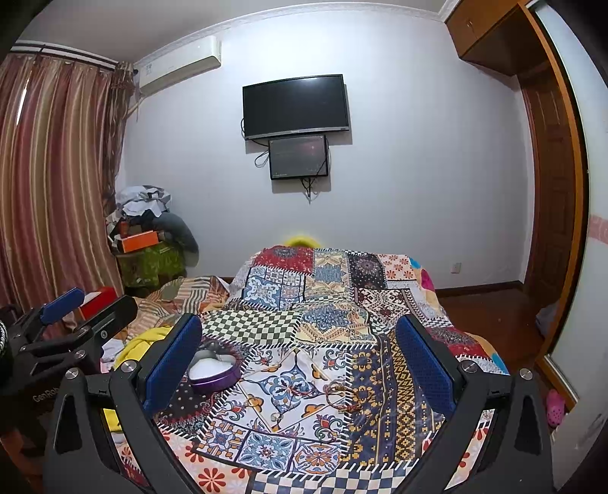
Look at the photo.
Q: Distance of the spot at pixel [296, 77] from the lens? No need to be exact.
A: about 134 centimeters
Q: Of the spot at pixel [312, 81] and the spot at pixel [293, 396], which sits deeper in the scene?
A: the spot at pixel [312, 81]
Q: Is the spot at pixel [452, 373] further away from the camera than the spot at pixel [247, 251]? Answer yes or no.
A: no
